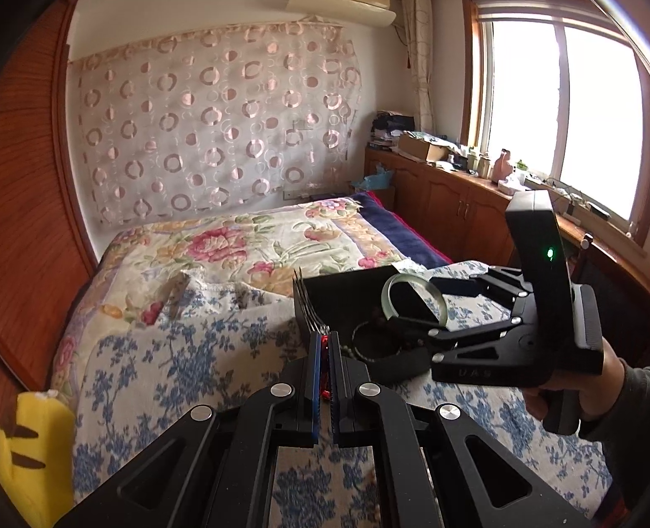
Q1. The spot at pixel (154, 160) is how far from the spot at pixel (353, 213)?
[1] 1.50 m [2] 0.40 m [3] 0.77 m
A1. [1]

Q2. Which is further off, the spot at pixel (154, 160) or the spot at pixel (441, 391)?
[1] the spot at pixel (154, 160) [2] the spot at pixel (441, 391)
A2. [1]

Q3. Give an estimate of the distance between the spot at pixel (467, 237) and the spot at pixel (126, 145).
[1] 16.67 m [2] 8.75 m [3] 2.41 m [4] 4.60 m
A3. [3]

Q4. Calculate the distance from the spot at pixel (441, 391) to the spot at pixel (365, 210).
[1] 1.21 m [2] 0.72 m
A4. [1]

